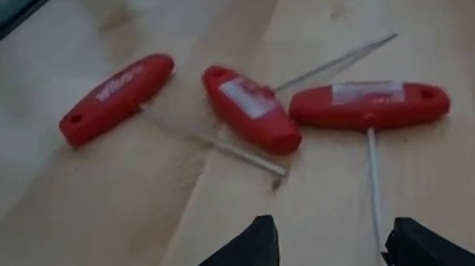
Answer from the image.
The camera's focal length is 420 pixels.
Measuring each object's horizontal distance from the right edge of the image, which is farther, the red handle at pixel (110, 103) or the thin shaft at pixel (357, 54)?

the red handle

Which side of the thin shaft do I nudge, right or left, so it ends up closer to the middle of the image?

right

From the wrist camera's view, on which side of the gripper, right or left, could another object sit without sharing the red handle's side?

right

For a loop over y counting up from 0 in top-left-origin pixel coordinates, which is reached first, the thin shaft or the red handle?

the thin shaft

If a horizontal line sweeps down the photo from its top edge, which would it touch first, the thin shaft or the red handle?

the thin shaft

